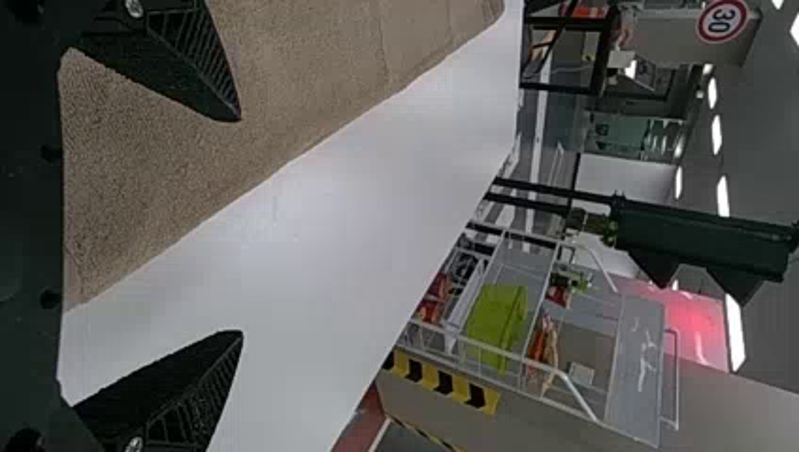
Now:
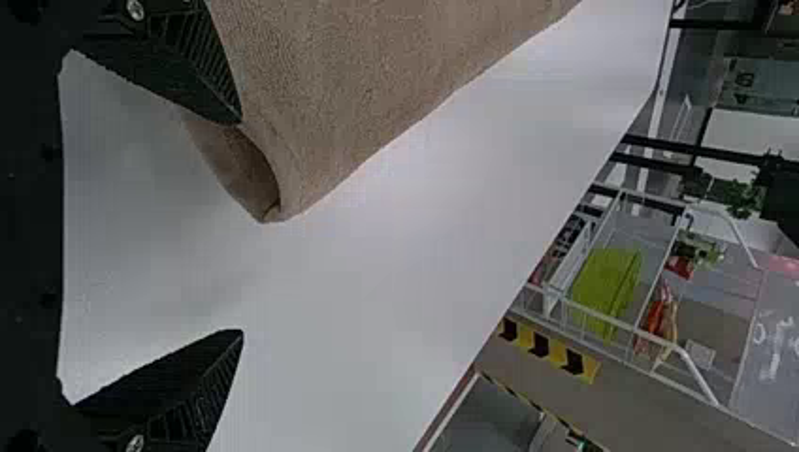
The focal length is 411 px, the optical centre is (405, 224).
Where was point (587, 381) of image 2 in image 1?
[489, 413]
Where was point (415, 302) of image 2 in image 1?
[278, 362]
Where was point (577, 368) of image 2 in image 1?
[480, 401]
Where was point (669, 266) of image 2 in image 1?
[549, 296]
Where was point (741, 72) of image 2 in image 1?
[598, 124]
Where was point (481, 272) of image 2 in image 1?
[352, 324]
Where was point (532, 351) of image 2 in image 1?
[437, 389]
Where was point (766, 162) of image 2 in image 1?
[614, 202]
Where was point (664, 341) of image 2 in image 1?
[547, 367]
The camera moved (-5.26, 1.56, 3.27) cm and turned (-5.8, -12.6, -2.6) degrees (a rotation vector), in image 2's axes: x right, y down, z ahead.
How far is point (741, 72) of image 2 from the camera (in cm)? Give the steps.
In image 1: (598, 124)
Lens distortion: small
With the camera's turn undone = (598, 124) rotated by (5.8, 12.6, 2.6) degrees = (739, 73)
Parallax in x = 739 - 741 = -2 px, too small to triangulate
Depth ≈ 790.9 cm
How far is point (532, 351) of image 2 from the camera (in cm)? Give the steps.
In image 1: (437, 389)
Lens distortion: small
With the camera's turn undone = (437, 389) rotated by (5.8, 12.6, 2.6) degrees = (521, 351)
Parallax in x = 521 - 532 = -11 px
Pixels from centre = 521 - 405 = 116 px
Depth = (focal length · move right - pixels from centre · move ahead) / parallax = (411 · (-5.26) - 116 · 3.27) / (-11) = (-2161.86 - 379.32) / (-11) = -2541.18 / (-11) = 231.0 cm
